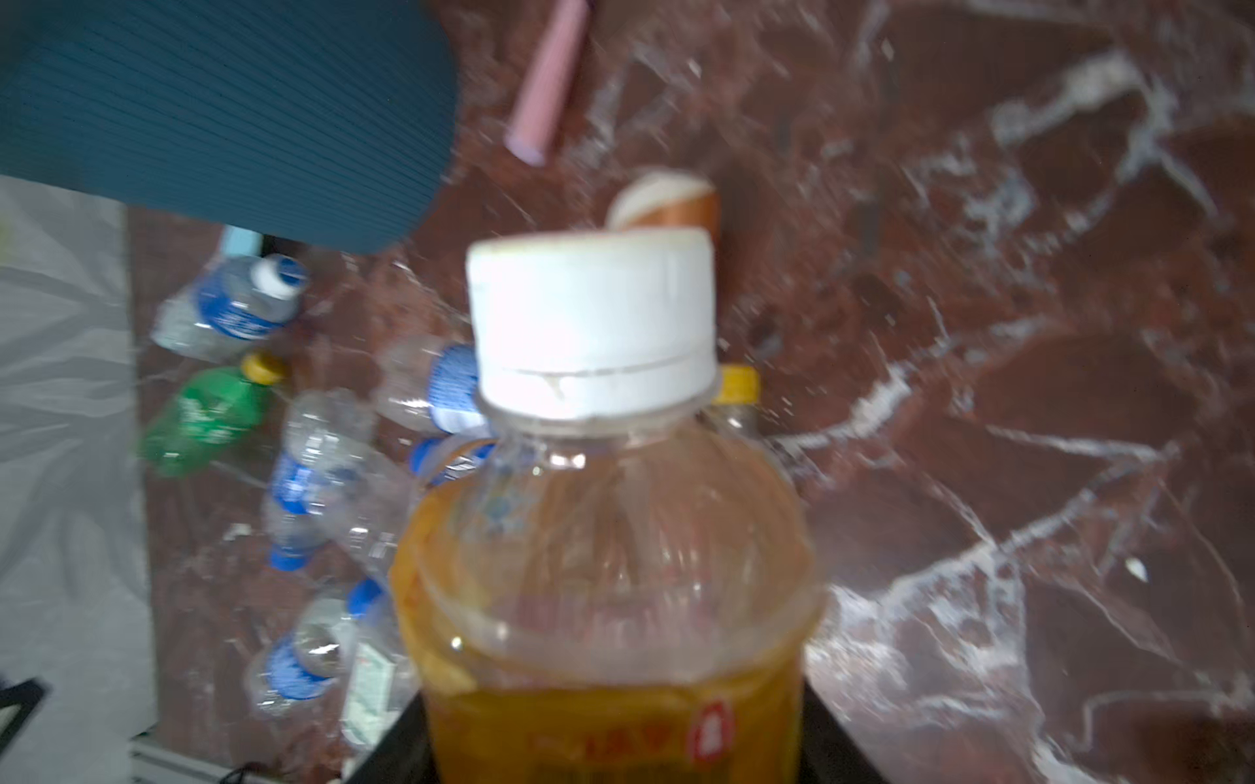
the way the green bottle has to move sideways to be horizontally centred in the shot: right.
For horizontal centring in the image, the white cap at (276, 273) has to move to the right.
Looking at the image, the white cap at (276, 273) is positioned relative to the green bottle in this vertical direction: up.
